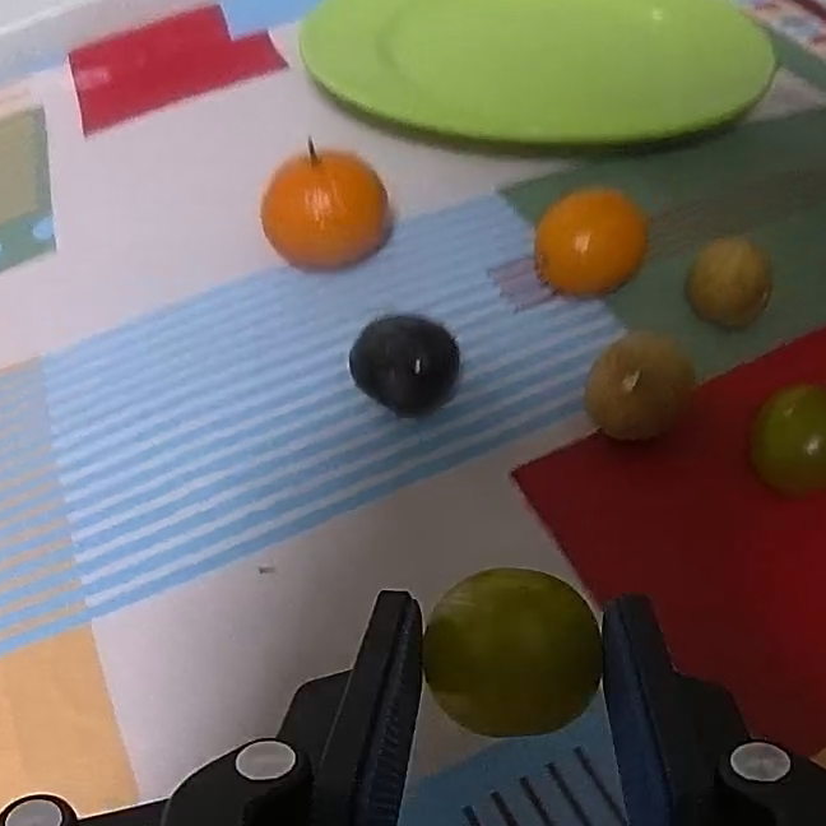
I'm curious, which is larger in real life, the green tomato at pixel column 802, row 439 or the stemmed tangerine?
The stemmed tangerine.
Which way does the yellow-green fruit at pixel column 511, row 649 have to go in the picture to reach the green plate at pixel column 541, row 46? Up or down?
Up.
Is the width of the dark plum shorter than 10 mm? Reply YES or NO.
NO.
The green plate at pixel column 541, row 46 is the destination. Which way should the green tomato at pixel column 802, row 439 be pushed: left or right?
Left.
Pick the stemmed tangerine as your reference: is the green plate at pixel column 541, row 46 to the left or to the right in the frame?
Right.
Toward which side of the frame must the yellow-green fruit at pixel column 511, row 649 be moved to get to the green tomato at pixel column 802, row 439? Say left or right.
Right.
